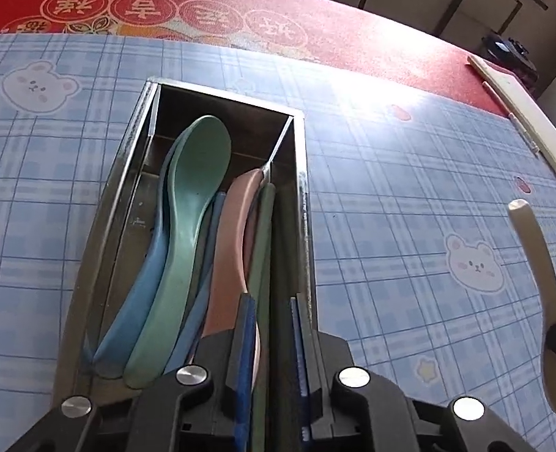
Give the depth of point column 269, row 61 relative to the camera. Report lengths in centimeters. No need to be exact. 32 centimeters
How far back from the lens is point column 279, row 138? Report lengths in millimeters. 229 millimeters
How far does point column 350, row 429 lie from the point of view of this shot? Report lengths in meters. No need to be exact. 0.07 meters
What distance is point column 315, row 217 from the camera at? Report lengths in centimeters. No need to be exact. 24 centimeters
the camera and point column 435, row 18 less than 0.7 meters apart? No
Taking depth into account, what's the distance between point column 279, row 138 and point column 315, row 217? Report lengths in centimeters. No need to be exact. 5 centimeters
